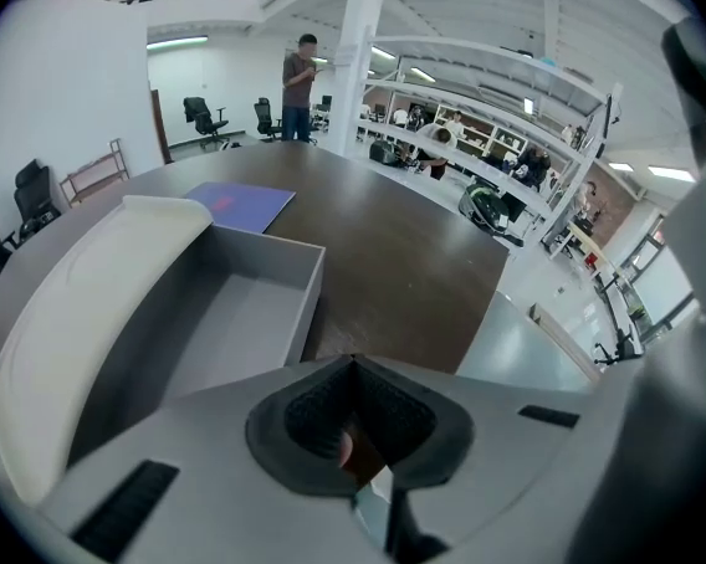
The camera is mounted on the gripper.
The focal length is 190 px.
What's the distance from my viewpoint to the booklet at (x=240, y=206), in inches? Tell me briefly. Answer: I'd say 10.2 inches.
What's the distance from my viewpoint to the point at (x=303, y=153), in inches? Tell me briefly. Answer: I'd say 19.4 inches.
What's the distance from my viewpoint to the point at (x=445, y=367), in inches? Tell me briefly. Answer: I'd say 6.2 inches.
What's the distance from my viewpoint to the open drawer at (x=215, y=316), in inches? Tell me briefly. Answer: I'd say 5.7 inches.
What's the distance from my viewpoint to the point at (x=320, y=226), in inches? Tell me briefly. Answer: I'd say 10.2 inches.
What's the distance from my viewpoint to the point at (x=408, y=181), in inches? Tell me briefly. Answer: I'd say 63.3 inches.
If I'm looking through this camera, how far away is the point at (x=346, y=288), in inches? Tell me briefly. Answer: I'd say 7.8 inches.
